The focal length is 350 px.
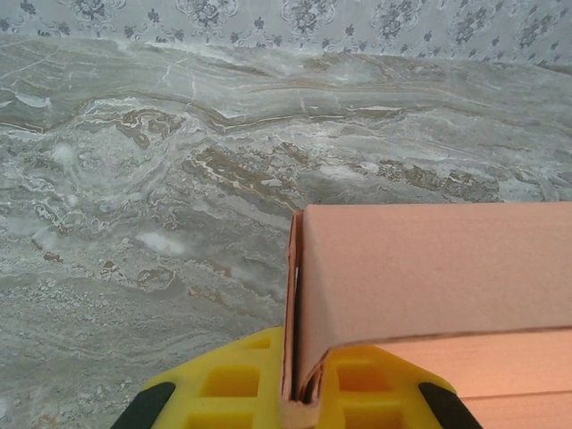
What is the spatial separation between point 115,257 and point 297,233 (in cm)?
18.5

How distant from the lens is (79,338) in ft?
0.626

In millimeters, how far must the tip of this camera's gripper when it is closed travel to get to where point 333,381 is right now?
29

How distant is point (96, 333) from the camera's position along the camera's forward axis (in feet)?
0.634

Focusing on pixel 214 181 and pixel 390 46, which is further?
pixel 390 46

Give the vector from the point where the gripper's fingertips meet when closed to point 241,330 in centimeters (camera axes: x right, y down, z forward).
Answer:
(-3.0, 3.4, 11.6)

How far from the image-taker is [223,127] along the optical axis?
1.025 ft

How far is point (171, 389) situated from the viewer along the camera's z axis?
0.200 feet

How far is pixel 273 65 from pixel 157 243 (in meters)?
0.250

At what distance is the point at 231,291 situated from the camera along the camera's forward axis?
223 millimetres

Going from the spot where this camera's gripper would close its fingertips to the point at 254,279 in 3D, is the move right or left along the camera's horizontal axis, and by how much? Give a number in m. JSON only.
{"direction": "left", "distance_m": 0.025}

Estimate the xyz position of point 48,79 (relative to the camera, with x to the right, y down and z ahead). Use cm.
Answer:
(-21.5, -12.0, 30.9)

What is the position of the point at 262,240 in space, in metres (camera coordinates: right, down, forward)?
(-0.020, 0.018, 0.249)

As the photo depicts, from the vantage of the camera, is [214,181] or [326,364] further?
[214,181]

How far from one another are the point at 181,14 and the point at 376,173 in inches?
10.85

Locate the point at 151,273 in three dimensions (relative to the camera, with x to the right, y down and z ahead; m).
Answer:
(-0.088, 0.037, 0.220)

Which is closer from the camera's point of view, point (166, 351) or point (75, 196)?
point (166, 351)

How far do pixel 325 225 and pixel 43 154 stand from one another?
0.900ft

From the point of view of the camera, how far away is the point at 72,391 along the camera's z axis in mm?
176

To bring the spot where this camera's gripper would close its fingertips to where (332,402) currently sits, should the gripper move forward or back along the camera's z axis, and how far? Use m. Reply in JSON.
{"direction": "back", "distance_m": 0.036}

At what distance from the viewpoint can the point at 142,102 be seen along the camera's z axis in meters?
0.313

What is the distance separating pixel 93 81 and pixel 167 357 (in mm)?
262

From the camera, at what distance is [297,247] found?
7.8 cm

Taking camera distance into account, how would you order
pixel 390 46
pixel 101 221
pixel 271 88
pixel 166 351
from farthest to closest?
pixel 390 46, pixel 271 88, pixel 101 221, pixel 166 351

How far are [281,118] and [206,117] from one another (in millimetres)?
70

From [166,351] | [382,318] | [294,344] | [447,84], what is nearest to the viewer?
[382,318]

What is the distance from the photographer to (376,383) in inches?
2.67
